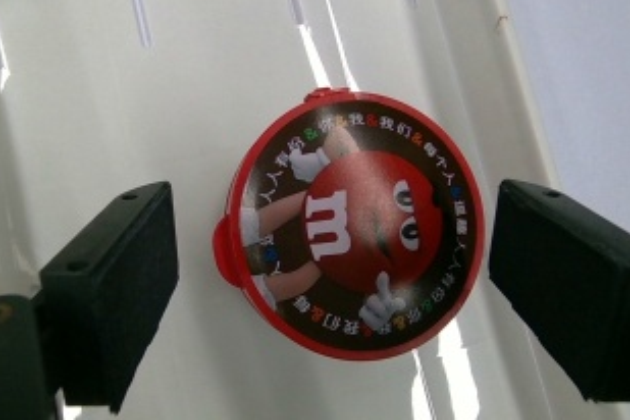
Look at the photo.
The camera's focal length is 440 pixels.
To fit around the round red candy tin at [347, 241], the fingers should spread 0.064 m.
